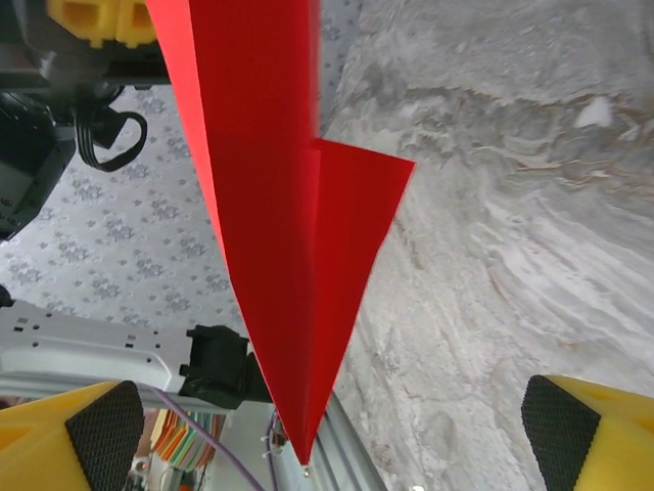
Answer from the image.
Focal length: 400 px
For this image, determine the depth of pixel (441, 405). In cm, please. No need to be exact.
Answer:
Around 28 centimeters
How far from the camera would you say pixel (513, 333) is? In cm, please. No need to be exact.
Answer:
Around 24 centimeters
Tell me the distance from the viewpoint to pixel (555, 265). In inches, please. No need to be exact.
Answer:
Around 9 inches
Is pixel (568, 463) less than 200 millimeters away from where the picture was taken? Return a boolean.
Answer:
True
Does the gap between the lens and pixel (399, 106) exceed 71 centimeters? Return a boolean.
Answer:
False
